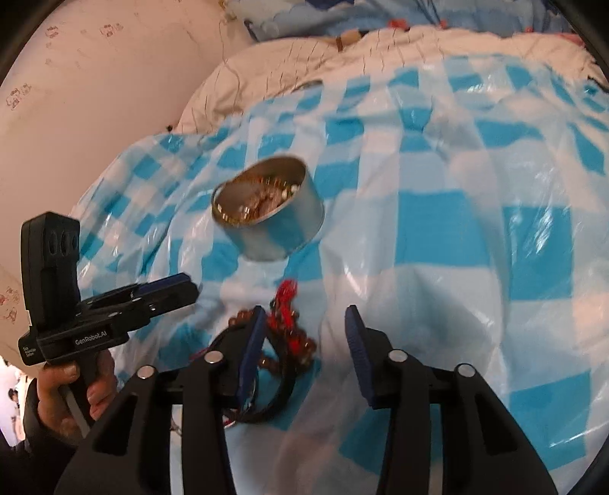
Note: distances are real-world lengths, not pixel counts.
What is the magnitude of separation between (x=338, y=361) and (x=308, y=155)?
25.1 cm

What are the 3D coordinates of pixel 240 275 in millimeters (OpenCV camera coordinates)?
(-61, 19, 214)

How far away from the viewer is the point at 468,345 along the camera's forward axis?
8.2 centimetres

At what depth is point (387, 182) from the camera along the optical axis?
0.496 ft

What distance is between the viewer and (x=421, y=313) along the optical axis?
10.5 cm

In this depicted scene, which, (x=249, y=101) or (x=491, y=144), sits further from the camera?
(x=249, y=101)

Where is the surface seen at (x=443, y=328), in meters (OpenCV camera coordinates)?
(0.066, 0.035, 0.095)

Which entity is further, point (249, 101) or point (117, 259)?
point (249, 101)

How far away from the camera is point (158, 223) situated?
34.1cm

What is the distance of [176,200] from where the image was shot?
367 millimetres

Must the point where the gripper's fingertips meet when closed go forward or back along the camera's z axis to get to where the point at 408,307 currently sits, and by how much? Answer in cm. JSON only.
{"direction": "back", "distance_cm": 2.0}

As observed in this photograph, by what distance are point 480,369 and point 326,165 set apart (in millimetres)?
252

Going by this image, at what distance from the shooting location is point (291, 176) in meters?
0.229

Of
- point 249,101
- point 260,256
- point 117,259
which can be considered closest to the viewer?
point 260,256

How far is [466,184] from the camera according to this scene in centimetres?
11.8

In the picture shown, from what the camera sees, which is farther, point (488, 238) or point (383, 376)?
point (488, 238)

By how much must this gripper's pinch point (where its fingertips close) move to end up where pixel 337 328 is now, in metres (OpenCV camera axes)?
(0.018, 0.008, 0.010)

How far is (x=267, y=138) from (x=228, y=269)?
23.6cm

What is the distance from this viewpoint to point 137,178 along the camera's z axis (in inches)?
16.13

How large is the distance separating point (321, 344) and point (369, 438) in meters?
0.072

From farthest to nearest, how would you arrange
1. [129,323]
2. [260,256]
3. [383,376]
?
[260,256]
[129,323]
[383,376]

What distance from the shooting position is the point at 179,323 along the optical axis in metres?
0.223

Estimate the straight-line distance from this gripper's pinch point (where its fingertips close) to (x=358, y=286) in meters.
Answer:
0.035

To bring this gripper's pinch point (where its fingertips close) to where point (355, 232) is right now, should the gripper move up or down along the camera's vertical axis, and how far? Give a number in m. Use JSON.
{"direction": "up", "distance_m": 0.051}

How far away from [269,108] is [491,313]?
0.508 m

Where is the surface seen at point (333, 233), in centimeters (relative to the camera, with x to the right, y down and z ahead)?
(1.9, -1.5, 15.6)

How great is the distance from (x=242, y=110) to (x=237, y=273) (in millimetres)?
697
